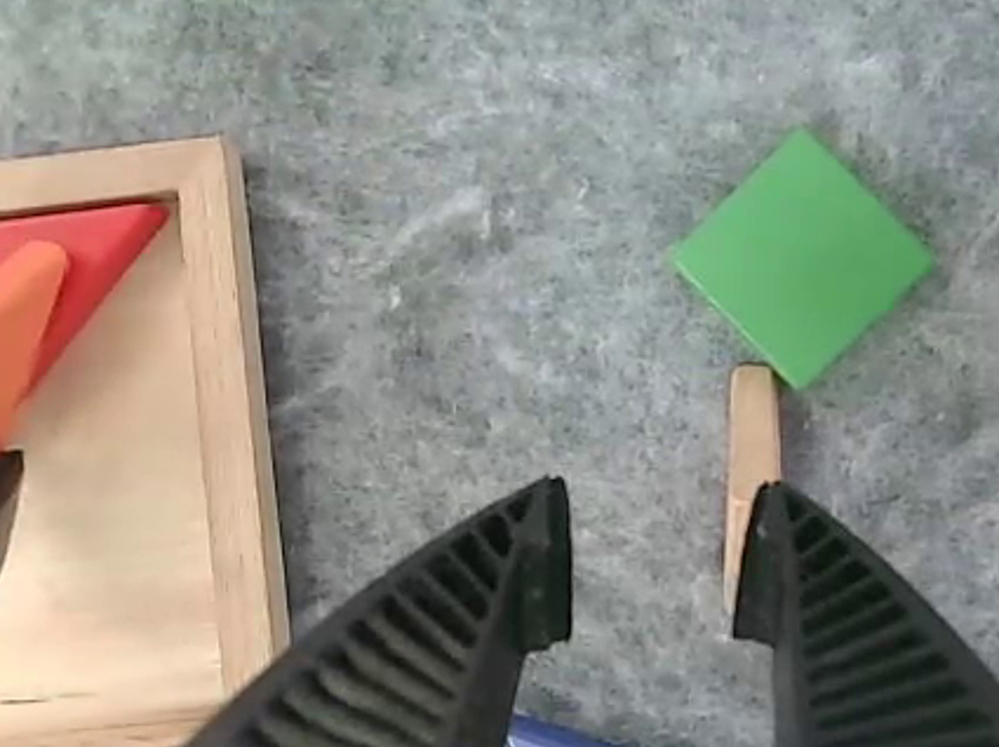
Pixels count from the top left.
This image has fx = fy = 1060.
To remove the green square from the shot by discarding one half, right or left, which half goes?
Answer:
Right.
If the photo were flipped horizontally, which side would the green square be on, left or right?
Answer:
Left.
